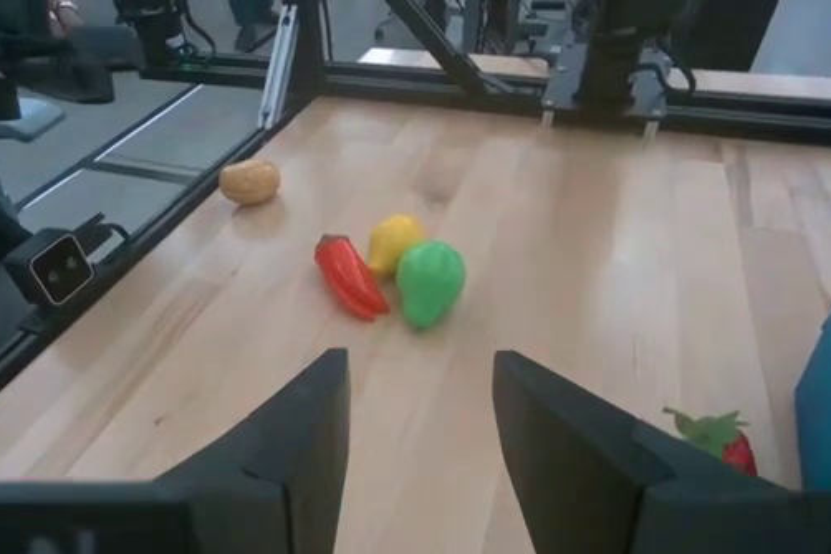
With respect to the gripper tips, the lateral displacement of the red pepper at (343, 267) is 2.6 centimetres to the left.
Relative to the end effector, the strawberry falls on the right.
To bring the jaws onto the strawberry vertically in the wrist view, the gripper should travel 11.1 centimetres down.
The estimated depth of the red pepper at (343, 267) from the camera is 40.5 centimetres.
Projected onto the approach axis, the distance from the fingertips to the strawberry comes to 14.2 centimetres.
